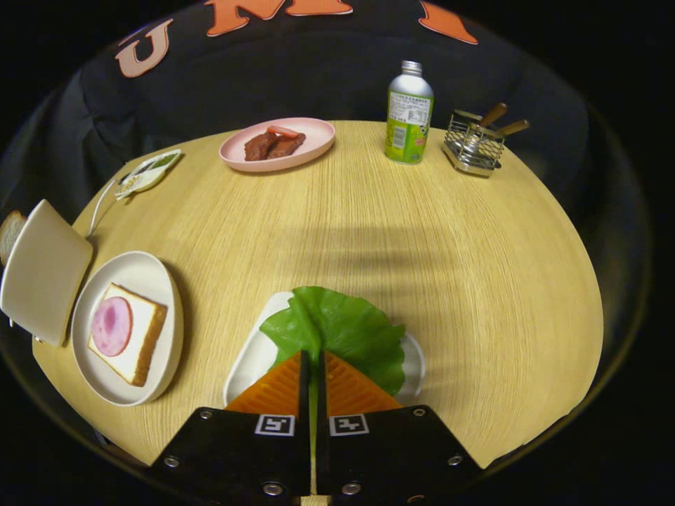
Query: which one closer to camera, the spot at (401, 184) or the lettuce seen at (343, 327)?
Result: The lettuce seen at (343, 327)
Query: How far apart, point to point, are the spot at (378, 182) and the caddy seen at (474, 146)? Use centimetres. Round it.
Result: ~18 cm
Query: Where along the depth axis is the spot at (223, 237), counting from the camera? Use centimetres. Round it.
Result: ~24 cm
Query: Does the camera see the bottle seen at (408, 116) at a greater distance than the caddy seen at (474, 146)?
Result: No
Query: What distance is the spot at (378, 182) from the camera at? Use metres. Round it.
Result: ~0.28 m
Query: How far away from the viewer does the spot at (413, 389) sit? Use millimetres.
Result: ~138 mm
